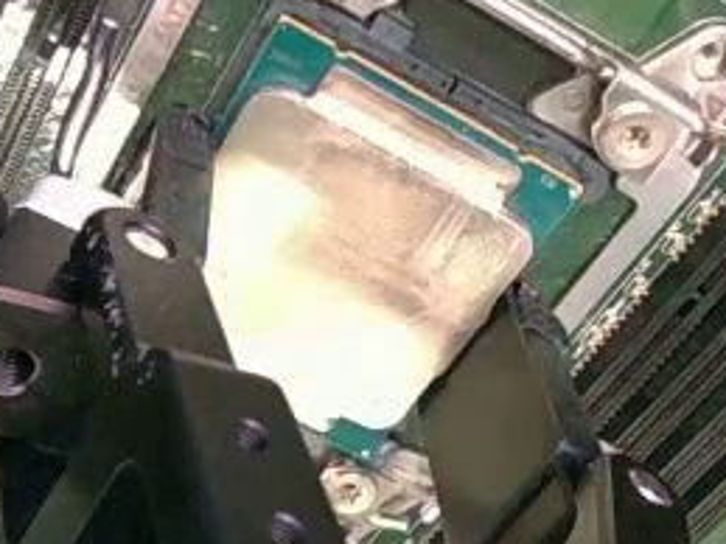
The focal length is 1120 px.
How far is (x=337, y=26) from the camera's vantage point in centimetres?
13.8

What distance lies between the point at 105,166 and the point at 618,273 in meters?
0.073

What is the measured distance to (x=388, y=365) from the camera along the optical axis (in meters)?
0.154

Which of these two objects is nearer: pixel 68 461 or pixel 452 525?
pixel 68 461

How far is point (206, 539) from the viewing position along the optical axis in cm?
7.3

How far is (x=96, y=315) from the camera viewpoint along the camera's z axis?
0.102m

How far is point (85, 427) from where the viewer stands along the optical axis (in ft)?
0.348

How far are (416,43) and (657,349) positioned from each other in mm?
61

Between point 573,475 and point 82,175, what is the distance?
0.074 m

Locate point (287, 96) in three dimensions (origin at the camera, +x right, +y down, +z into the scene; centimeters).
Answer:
(-0.9, -2.1, 13.6)

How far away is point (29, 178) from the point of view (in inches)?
5.82

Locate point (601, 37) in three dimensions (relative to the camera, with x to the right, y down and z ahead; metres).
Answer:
(0.030, -0.029, 0.145)

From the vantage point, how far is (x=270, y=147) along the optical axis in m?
0.137

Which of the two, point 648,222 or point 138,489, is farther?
point 648,222

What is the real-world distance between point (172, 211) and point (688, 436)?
96mm

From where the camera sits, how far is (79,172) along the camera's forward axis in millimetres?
148

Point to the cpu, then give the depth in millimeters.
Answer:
(354,248), 144 millimeters
